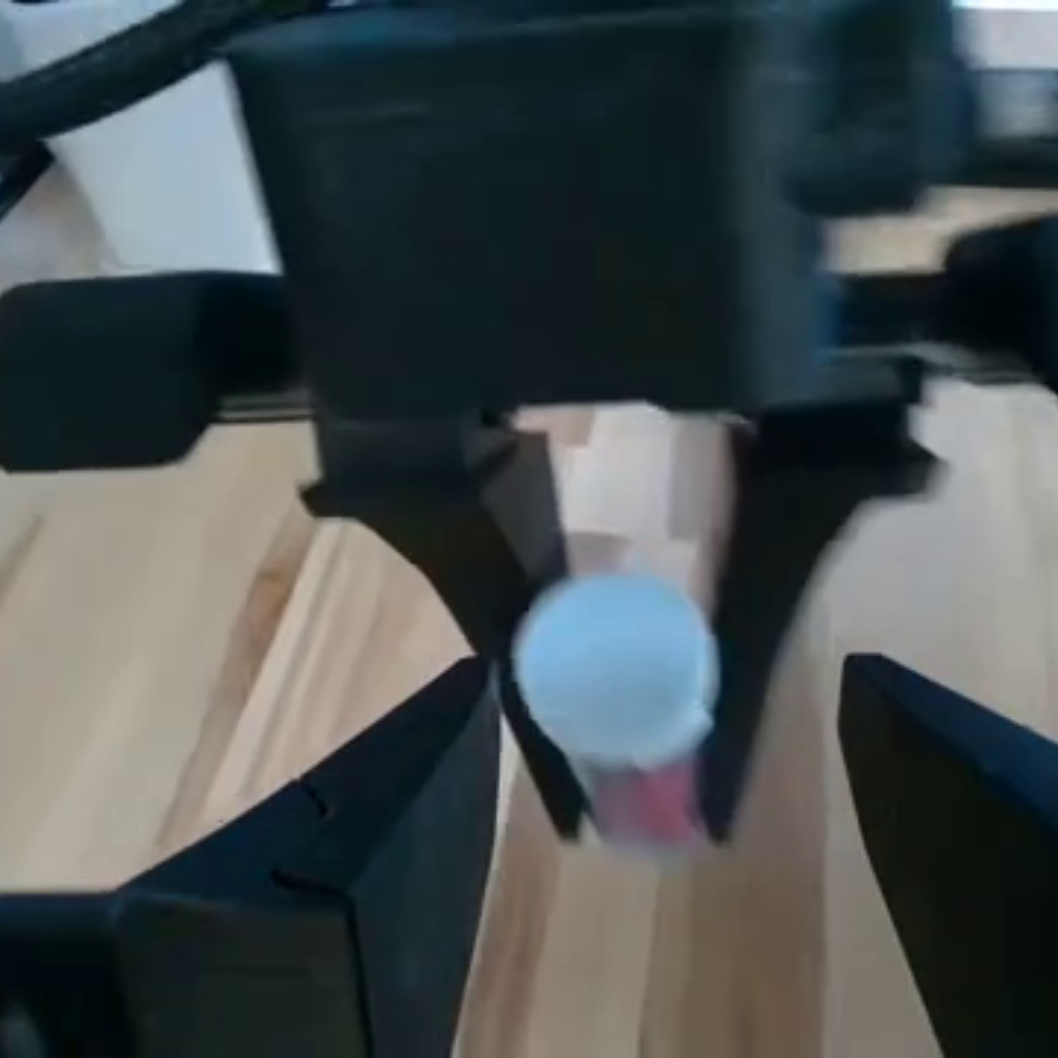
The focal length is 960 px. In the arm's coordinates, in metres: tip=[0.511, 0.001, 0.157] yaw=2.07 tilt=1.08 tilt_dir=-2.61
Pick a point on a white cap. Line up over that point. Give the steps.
White cap: at (612, 650)
Going straight down, the gripper lands at: (683, 752)
Gap right in the image ≈ -0.008 m
Gap up in the image ≈ 0.014 m
Image right, in the arm's axes = (cos(yaw), sin(yaw)) = (cos(2.07), sin(2.07)) = (-0.479, 0.878)
Image up, in the arm's axes = (-sin(yaw), cos(yaw)) = (-0.878, -0.479)
Move = gap right × image right + gap up × image up = -0.008 × (-0.479, 0.878) + 0.014 × (-0.878, -0.479) = (-0.008, -0.014) m
New position = tip + move = (0.511, 0.001) + (-0.008, -0.014) = (0.503, -0.013) m
Length of the move = √((-0.008)² + (-0.014)²) = 0.016 m
Already lined up (within 0.02 m)? 0.016 < 0.02, so yes
